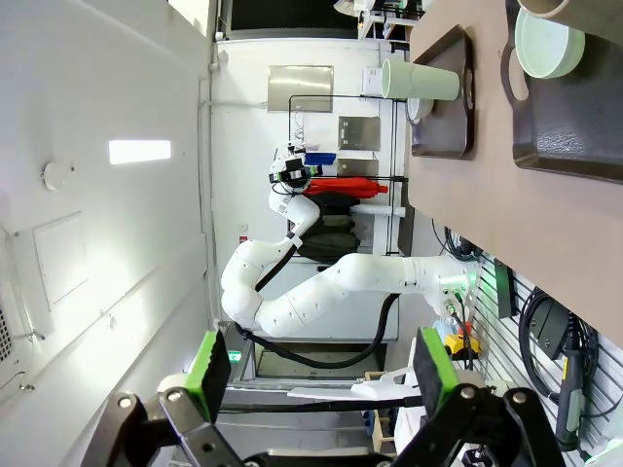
> Say whether the spot at (119,42) sits closer to the lens than the spot at (292,261) does.
1. No 2. Yes
2
> What is the true 3D distance from the spot at (119,42) to the spot at (374,434)?
1. 3.77 m 2. 6.50 m
1
> 0.12 m: is the spot at (599,148) farther than that from the camera?
1. Yes 2. No
1
> How far off is the spot at (126,301) from whoever took this picture?
1. 1.08 m 2. 10.57 m 3. 2.31 m 4. 4.94 m
3
> Give me the range from the camera to the spot at (367,161).
1. 8.22 m 2. 2.35 m 3. 4.40 m
3
> Depth estimate for the spot at (374,434), please.
1. 2.77 m 2. 1.29 m
1
> Kindly provide the distance between the spot at (310,129) and the spot at (126,301).
1. 5.53 m 2. 3.05 m
2
